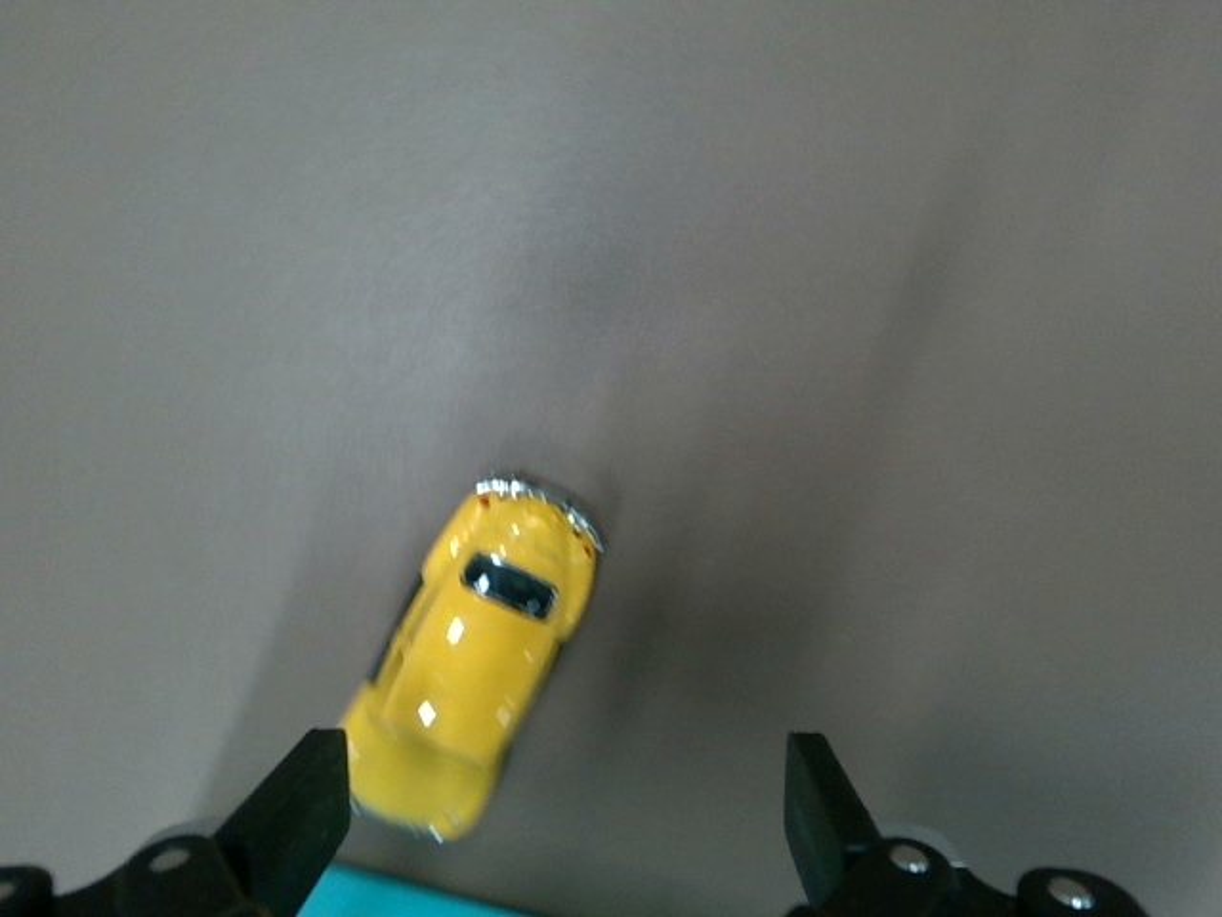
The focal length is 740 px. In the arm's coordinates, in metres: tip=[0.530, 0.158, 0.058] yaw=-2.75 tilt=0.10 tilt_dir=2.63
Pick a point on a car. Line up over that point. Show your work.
Car: pixel (472, 654)
Where the gripper would land: (570, 650)
Gap right in the image ≈ -0.023 m
Gap up in the image ≈ 0.015 m
Image right, in the arm's axes = (cos(yaw), sin(yaw)) = (cos(-2.75), sin(-2.75)) = (-0.924, -0.382)
Image up, in the arm's axes = (-sin(yaw), cos(yaw)) = (0.382, -0.924)
Move = gap right · image right + gap up · image up = -0.023 · (-0.924, -0.382) + 0.015 · (0.382, -0.924) = (0.027, -0.005) m
New position = tip + move = (0.530, 0.158) + (0.027, -0.005) = (0.557, 0.153) m
Distance to move = √(0.027² + (-0.005)²) = 0.027 m
Lined up before the move (within 0.02 m)? 0.027 ≥ 0.02, so no
